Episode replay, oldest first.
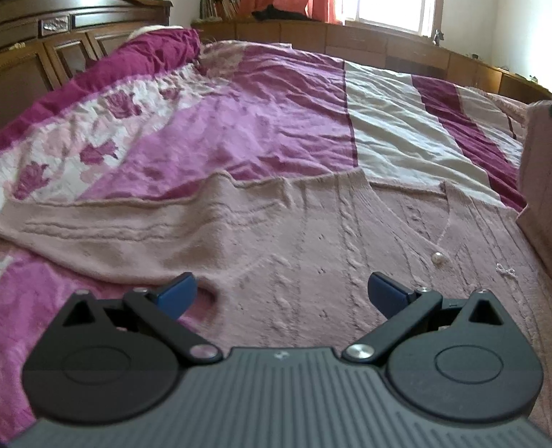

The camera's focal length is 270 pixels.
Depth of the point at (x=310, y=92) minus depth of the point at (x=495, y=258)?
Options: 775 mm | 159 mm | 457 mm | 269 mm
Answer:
457 mm
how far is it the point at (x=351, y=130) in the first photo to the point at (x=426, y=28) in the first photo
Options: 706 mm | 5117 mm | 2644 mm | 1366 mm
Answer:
2644 mm
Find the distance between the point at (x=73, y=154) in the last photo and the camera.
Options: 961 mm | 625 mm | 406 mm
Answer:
406 mm
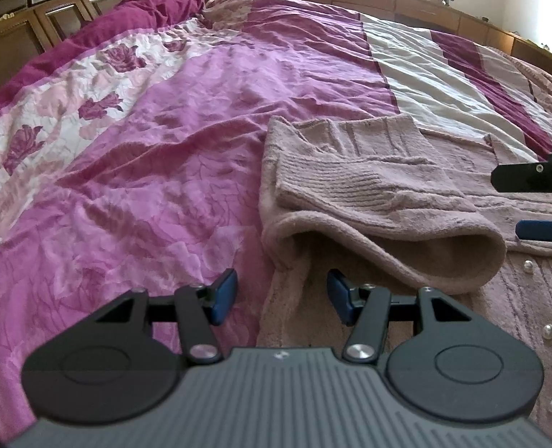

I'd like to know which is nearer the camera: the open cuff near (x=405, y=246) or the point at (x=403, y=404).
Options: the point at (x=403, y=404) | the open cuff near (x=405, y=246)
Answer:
the point at (x=403, y=404)
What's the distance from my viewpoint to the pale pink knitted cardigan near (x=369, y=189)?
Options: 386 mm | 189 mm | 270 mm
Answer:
189 mm
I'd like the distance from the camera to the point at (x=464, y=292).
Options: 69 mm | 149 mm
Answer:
149 mm
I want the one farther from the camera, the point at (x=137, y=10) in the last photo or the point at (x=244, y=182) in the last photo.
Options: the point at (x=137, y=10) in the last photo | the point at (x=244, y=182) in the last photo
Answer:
the point at (x=137, y=10) in the last photo
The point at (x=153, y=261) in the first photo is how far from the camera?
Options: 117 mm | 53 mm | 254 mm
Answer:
254 mm
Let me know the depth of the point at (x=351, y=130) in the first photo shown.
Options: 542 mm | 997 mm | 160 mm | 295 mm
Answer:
542 mm
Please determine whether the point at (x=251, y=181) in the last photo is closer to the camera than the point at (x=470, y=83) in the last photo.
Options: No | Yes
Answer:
Yes
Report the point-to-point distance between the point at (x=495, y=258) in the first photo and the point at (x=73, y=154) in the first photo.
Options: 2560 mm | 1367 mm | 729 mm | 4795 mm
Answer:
729 mm
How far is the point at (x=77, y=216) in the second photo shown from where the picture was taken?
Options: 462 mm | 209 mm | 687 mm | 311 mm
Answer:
209 mm
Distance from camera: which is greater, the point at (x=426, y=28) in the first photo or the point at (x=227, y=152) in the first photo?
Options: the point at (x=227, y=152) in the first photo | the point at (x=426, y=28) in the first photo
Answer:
the point at (x=426, y=28) in the first photo
